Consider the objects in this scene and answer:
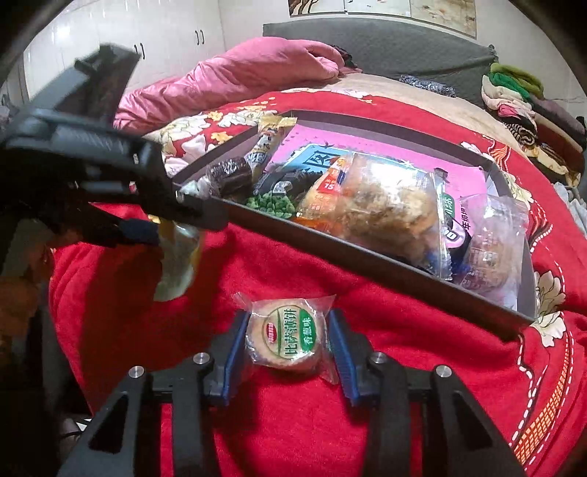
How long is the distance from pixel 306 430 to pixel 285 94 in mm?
639

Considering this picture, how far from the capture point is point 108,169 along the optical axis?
61mm

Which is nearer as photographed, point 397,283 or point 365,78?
point 397,283

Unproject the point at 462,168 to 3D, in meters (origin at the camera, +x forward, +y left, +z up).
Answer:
(0.200, -0.208, 0.107)

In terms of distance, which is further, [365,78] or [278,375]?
[365,78]

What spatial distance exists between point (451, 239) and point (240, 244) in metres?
0.13

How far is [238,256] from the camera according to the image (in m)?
0.14

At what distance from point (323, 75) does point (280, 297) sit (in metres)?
0.99

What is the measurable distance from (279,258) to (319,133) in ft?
0.75

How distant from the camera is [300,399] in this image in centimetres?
9.6

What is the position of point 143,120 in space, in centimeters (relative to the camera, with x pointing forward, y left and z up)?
(51.2, 47.5, 44.0)

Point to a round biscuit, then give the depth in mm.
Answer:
(284,339), 97 mm

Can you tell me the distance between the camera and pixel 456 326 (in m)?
0.09

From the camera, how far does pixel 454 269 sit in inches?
4.03

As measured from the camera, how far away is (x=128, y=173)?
6.7 centimetres

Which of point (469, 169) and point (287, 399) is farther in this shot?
point (469, 169)

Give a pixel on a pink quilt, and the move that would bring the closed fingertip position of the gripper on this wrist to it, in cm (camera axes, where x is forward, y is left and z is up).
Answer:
(235, 73), offset (40.9, 18.3, 63.3)

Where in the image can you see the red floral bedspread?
(480, 373)

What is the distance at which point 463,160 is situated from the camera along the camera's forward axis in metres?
0.20

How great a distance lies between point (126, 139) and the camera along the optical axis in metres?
0.06
